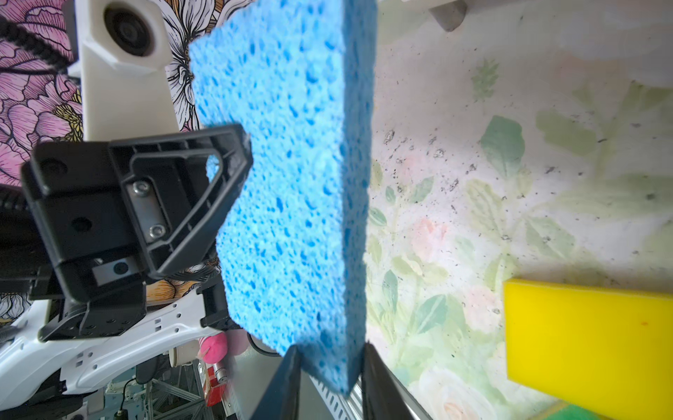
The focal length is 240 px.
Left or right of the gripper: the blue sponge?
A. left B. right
A
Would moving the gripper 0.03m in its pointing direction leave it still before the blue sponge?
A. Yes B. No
B
